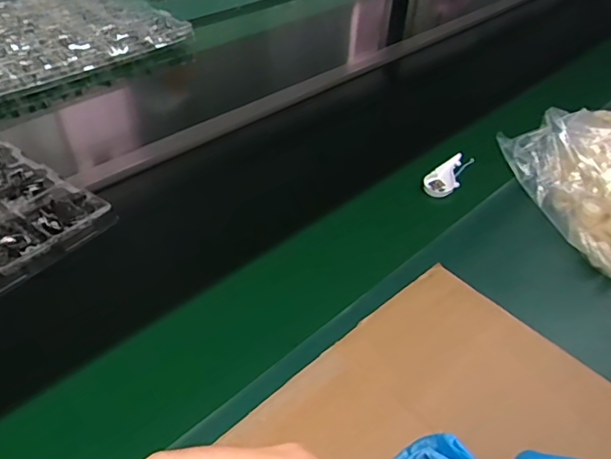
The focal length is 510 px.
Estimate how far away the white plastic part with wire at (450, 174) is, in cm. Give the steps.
Edges: (426, 194), (474, 158)
Actual size ≈ 9.3 cm
Size in pixels = √((474 − 426)² + (194 − 158)²) = 60 px
Distance from the camera = focal length × actual size / size in pixels = 510 × 9.3 / 60 = 79.0 cm
